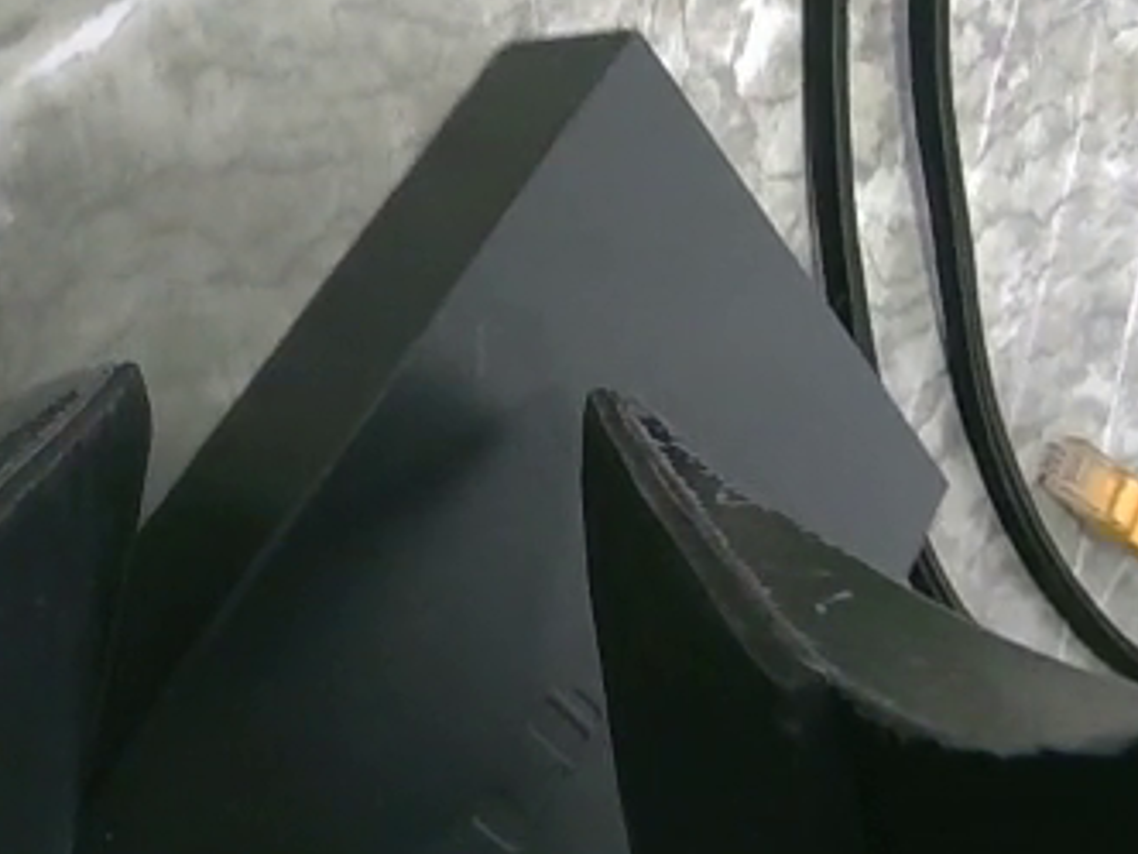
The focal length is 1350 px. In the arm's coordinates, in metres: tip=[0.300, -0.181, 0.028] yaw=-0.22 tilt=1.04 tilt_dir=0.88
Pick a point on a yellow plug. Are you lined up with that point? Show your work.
Yellow plug: pixel (1081, 478)
Spot straight below the gripper: (356, 415)
Gap right in the picture ~ 0.191 m
Gap up in the picture ~ -0.027 m
Picture right, in the arm's axes = (cos(yaw), sin(yaw)) = (cos(-0.22), sin(-0.22)) = (0.976, -0.218)
Picture up, in the arm's axes = (-sin(yaw), cos(yaw)) = (0.218, 0.976)
Move = gap right * picture right + gap up * picture up = 0.191 * (0.976, -0.218) + (-0.027) * (0.218, 0.976) = (0.181, -0.068) m
Goal = tip + move = (0.300, -0.181) + (0.181, -0.068) = (0.481, -0.249) m
Length of the move = sqrt(0.181**2 + (-0.068)**2) = 0.193 m
Lined up (within 0.02 m)? 0.193 >= 0.02, so no
